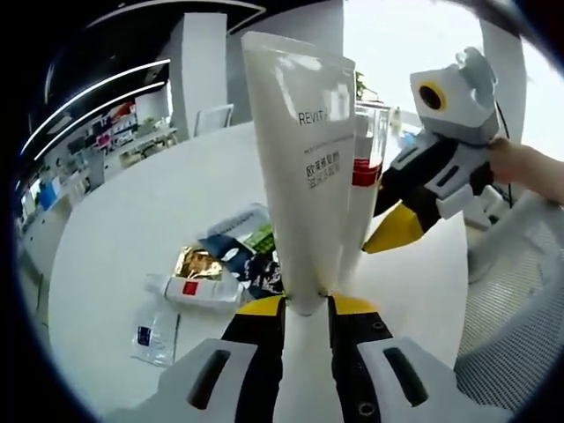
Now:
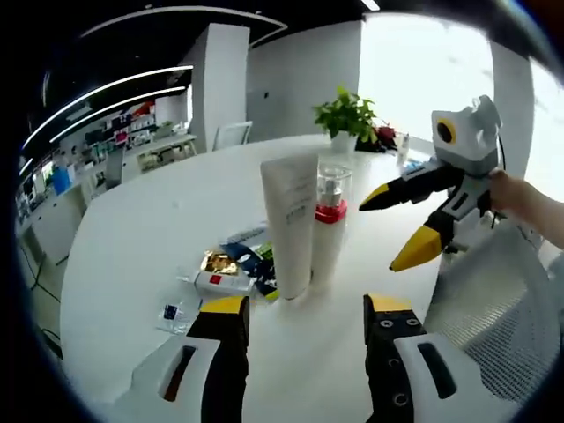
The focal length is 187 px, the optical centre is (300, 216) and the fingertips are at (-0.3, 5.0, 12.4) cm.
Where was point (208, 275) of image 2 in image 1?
[180, 283]
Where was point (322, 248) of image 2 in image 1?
[351, 224]
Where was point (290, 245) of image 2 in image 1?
[310, 221]
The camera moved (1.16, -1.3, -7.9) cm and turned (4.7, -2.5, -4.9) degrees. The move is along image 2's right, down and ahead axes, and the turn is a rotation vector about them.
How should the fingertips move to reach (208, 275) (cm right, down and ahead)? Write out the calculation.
In image 1: (180, 283)
Lens distortion: too large to triangulate
Estimated depth: about 22.3 cm
Right of the camera: about -12.6 cm
Down from the camera: about 8.0 cm
Offset = (right, down, depth) - fingertips = (-12.6, 8.0, 22.3) - (-0.3, 5.0, 12.4) = (-12.3, 3.0, 9.9) cm
Would closing now pinch that exact spot? no
